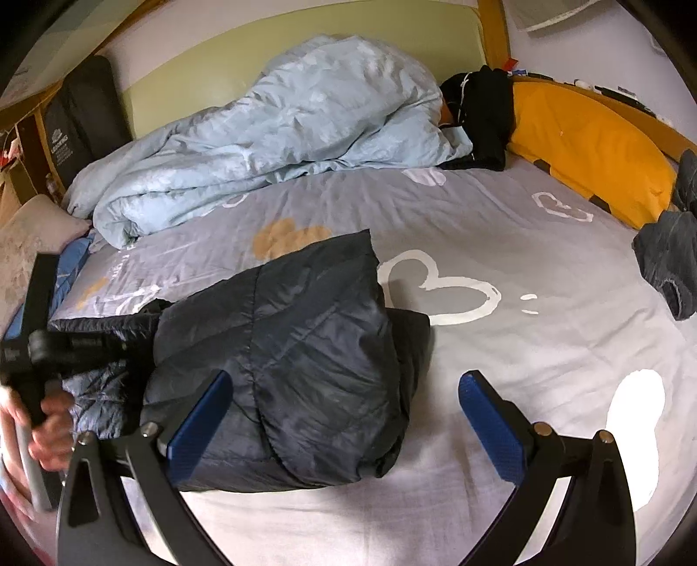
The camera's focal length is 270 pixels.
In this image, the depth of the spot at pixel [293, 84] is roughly 475 mm.
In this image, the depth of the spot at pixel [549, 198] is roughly 377 mm.
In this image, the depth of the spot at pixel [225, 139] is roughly 551 mm.
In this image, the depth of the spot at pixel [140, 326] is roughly 214 mm.
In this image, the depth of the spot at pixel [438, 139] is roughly 478 mm.
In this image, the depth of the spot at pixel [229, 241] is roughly 441 mm.
